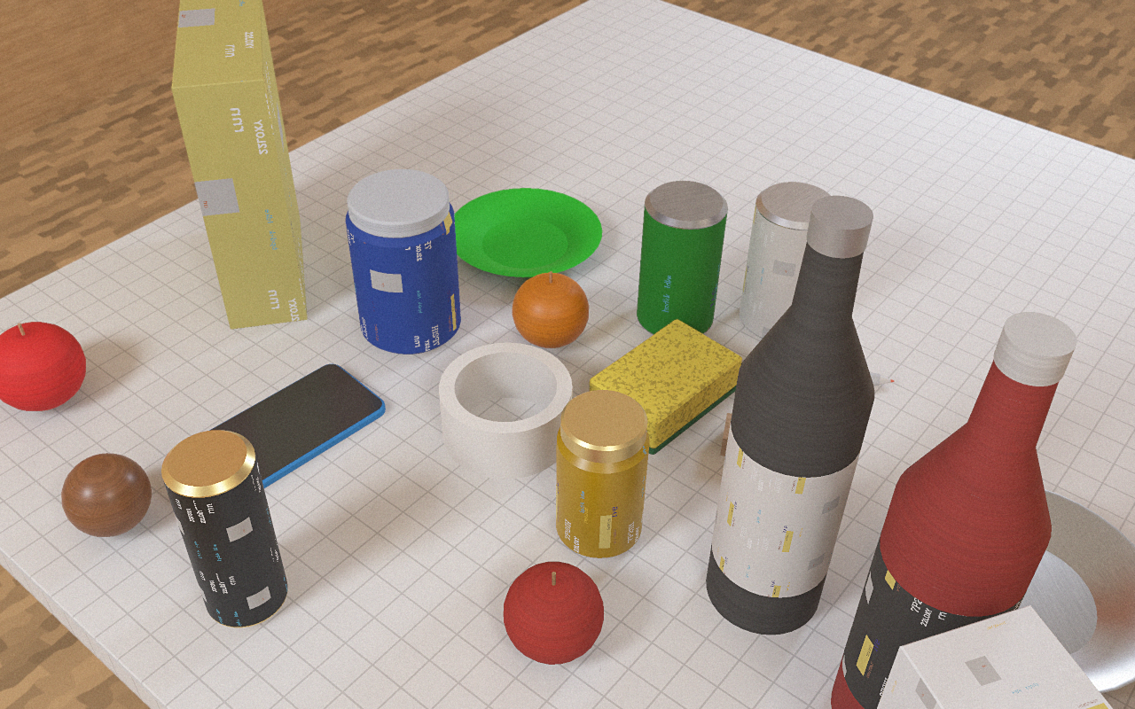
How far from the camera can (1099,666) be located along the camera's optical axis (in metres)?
0.684

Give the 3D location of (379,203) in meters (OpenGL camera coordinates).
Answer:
(-0.144, 0.116, -0.844)

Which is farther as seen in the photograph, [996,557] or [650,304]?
[650,304]

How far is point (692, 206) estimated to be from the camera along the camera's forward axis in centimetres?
86.7

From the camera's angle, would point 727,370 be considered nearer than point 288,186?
Yes

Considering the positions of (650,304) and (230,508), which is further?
(650,304)

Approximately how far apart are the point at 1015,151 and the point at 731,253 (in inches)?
14.86

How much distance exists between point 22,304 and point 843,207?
73.5 cm

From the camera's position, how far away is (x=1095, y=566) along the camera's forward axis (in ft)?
2.449

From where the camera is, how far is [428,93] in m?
1.252

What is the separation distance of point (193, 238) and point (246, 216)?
193mm

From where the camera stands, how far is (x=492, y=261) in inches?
39.46

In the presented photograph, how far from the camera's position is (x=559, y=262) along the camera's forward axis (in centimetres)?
99.7

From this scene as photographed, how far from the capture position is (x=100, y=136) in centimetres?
288.8

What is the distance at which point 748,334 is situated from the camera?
940 millimetres

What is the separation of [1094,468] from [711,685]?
1.177 feet

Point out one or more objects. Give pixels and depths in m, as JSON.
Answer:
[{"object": "bottle", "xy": [963, 516], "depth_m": 0.518}, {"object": "can", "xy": [226, 526], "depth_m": 0.644}]

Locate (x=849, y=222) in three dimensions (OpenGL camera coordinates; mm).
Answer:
(137, 64, -537)
